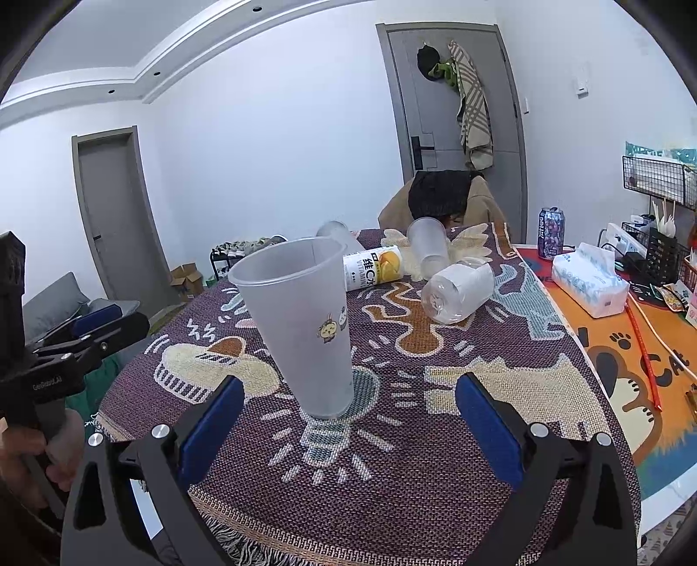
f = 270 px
What distance is the patterned cloth at (392, 457) from the camera at?
~18.7cm

What depth would a depth sensor at the camera report for the frosted cup at (300, 321)?
~17.2cm

camera to the spot at pixel (146, 218) distance pls
~211.8cm

Estimate the camera's range to the white-labelled bottle at (460, 294).
~30.4cm

At which pixel can you see an upright drink can, and how far away, in cm?
(550, 233), 44.1cm

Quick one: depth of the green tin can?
no green tin can in this image

